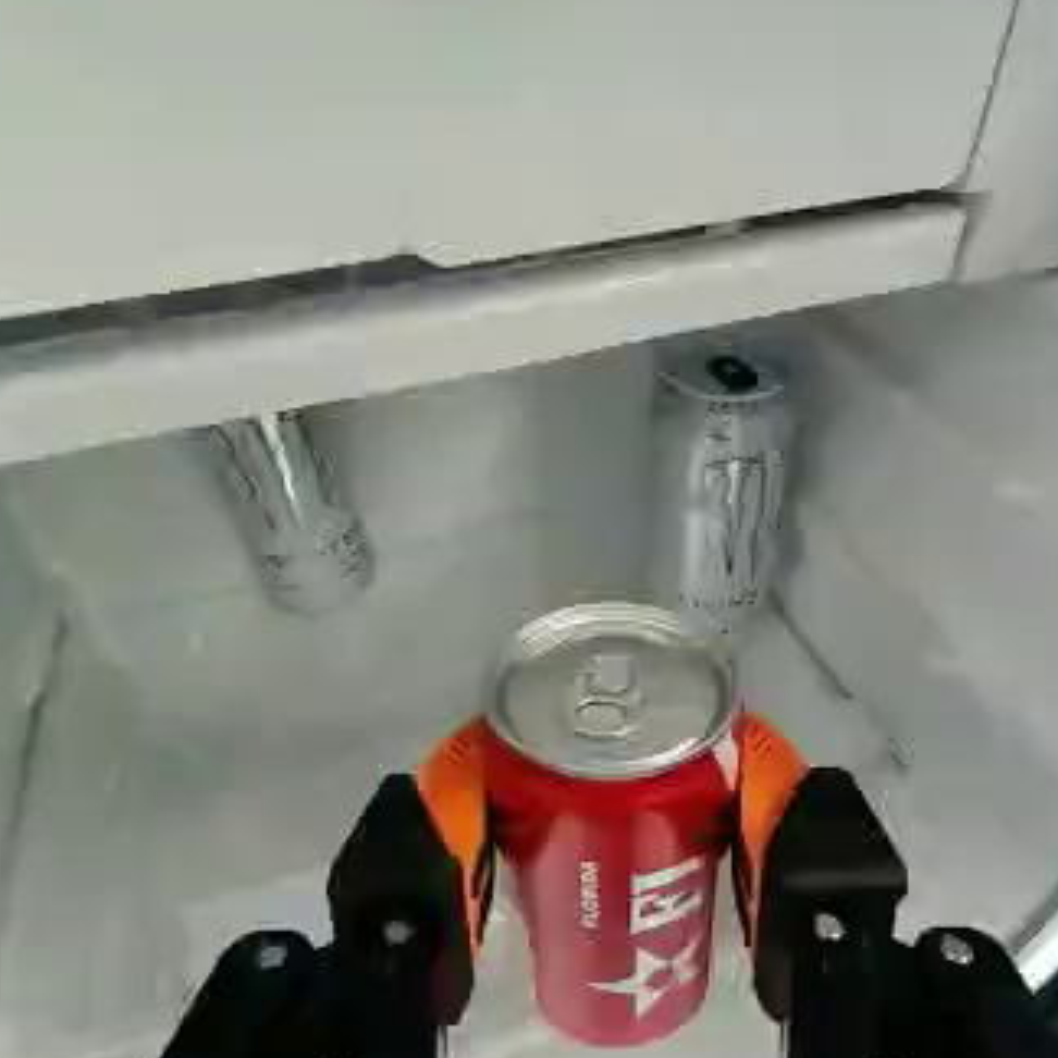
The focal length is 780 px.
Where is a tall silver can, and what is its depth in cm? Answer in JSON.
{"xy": [723, 403], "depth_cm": 31.3}
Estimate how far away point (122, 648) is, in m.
0.482
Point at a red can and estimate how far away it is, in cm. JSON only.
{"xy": [615, 710], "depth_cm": 16.1}
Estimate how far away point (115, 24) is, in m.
0.106
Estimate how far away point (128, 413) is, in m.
0.153
